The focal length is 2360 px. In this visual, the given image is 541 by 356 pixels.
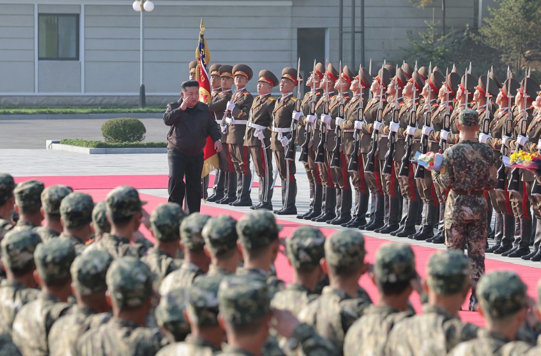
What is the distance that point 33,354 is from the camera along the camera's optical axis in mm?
10086

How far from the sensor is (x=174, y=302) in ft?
30.0

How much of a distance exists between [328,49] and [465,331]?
7060 centimetres

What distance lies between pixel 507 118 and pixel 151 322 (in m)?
15.1

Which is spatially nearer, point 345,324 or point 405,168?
point 345,324

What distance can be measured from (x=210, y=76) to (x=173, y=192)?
22.3 ft

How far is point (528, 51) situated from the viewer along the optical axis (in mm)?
76557

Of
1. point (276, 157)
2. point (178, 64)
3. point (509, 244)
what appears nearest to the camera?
point (509, 244)

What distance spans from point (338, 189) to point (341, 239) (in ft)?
59.3

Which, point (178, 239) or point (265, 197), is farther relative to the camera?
point (265, 197)

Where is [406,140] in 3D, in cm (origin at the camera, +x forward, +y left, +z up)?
(2614, -150, 42)

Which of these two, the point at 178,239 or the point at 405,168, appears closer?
the point at 178,239

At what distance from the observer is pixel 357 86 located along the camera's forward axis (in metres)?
28.0

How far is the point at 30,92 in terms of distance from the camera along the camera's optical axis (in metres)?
74.4

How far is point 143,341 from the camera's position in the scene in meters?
9.02

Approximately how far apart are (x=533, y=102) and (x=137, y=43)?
5196 centimetres

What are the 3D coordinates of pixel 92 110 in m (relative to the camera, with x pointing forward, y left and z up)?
(69.13, 5.21, 1.98)

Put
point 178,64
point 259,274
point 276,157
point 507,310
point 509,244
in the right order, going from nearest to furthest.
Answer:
point 507,310 < point 259,274 < point 509,244 < point 276,157 < point 178,64

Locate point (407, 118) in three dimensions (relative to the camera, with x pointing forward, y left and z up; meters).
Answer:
(26.41, -1.53, 0.66)

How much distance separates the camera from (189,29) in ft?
250

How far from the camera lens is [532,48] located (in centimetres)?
7687

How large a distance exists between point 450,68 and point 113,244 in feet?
209

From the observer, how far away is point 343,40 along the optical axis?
78065mm
